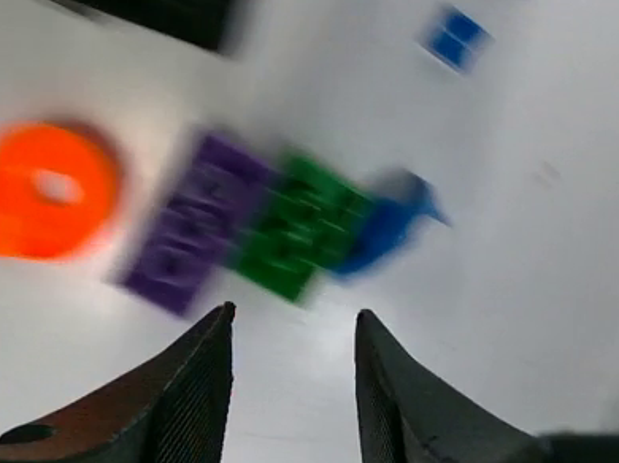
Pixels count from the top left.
Is the small green brick located at (303, 235)'s width under 0.6 inches?
A) No B) Yes
Answer:
A
how long the small green brick located at (303, 235) in real life
A) 1.8 inches B) 1.2 inches
Answer:
A
How wide do my fingers need to spread to hold the purple brick located at (226, 184)?
A) 1.0 inches B) 2.1 inches C) 9.0 inches D) 4.3 inches
Answer:
A
Looking at this picture, how long is the purple brick located at (226, 184)?
A) 2.4 inches B) 11.3 inches C) 5.2 inches D) 24.4 inches
Answer:
A
Please compute the straight-line distance between the small green brick located at (303, 235) and the orange disc located at (49, 181).
A) 3.5 inches B) 6.3 inches C) 11.1 inches
Answer:
A
How far is the small green brick located at (303, 235) from me, looking through this camera?
A) 3.9 inches B) 8.5 inches
Answer:
B
